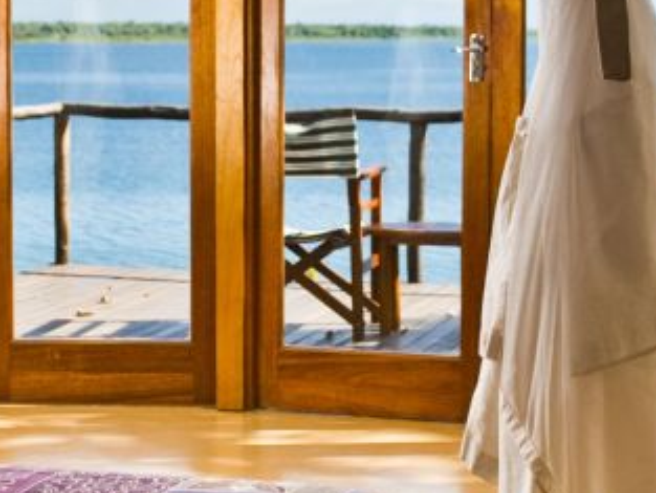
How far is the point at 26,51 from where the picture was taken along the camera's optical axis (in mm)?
5994

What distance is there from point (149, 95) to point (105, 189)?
0.31 metres

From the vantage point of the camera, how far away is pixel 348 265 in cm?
590

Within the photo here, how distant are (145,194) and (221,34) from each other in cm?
54

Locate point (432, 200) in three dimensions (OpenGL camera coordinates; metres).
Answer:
(0.30, 0.13, -5.80)

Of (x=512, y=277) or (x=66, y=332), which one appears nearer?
(x=512, y=277)

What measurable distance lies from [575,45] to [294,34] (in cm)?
327

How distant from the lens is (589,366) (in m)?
2.54

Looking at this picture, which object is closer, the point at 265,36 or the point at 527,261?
the point at 527,261

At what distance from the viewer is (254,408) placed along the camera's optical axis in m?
6.03

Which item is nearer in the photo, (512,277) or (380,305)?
(512,277)

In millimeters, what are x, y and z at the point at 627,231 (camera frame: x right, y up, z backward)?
(382, 18, -2574)

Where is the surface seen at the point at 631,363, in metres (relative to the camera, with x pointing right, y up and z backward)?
(0.39, -0.15, -2.58)

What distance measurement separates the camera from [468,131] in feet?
18.7

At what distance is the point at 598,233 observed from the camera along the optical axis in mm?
2570

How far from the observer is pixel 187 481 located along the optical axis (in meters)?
2.73

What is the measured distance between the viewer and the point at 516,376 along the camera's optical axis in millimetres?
2627

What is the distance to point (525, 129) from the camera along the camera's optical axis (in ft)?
8.98

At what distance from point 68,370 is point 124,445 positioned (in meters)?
0.74

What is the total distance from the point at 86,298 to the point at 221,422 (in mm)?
620

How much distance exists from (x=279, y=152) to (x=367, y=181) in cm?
28
